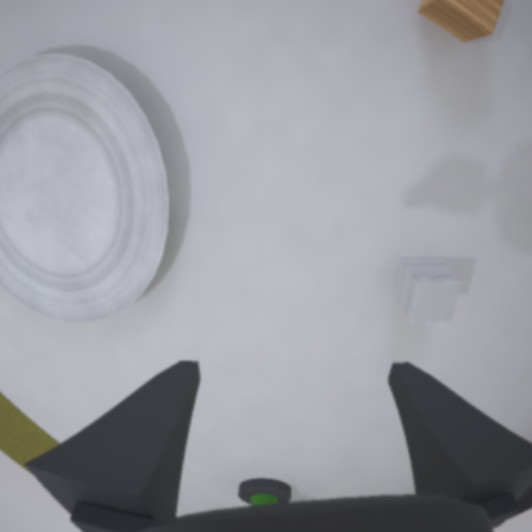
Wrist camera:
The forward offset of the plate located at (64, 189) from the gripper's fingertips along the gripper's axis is 15.4 cm.
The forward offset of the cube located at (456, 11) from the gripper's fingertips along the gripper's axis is 10.3 cm.
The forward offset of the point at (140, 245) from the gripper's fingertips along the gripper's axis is 14.4 cm.
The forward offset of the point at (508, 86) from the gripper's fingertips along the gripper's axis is 13.7 cm.
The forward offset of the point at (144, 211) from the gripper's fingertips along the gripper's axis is 14.2 cm.
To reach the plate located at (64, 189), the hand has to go left.
